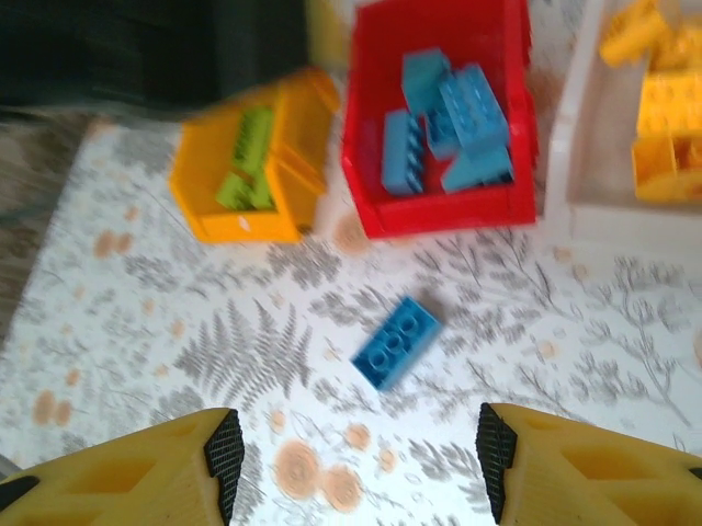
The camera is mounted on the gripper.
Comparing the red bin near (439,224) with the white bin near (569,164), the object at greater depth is the red bin.
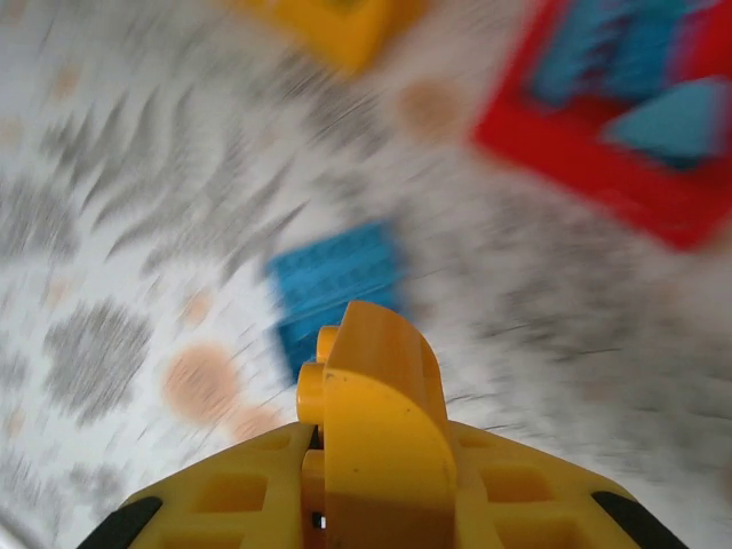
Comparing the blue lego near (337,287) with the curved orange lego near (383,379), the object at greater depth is the blue lego.
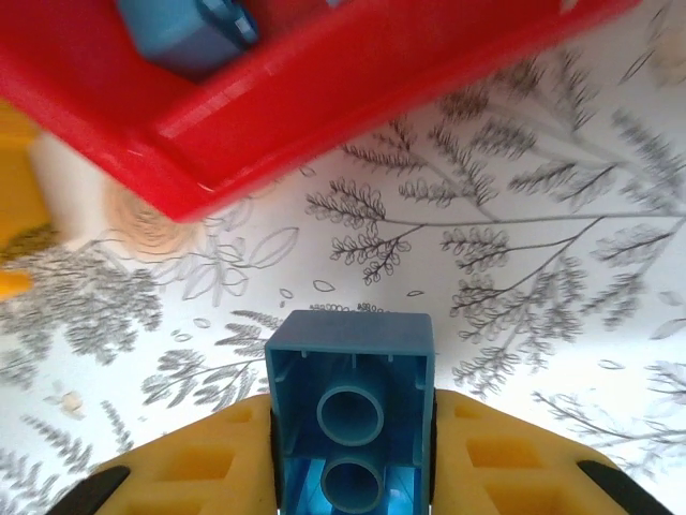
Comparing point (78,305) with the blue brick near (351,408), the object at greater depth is point (78,305).
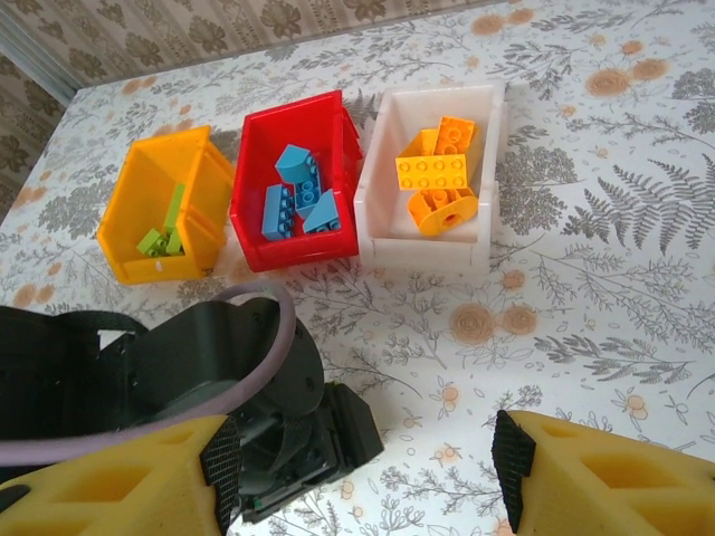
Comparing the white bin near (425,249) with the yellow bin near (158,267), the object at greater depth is the yellow bin.
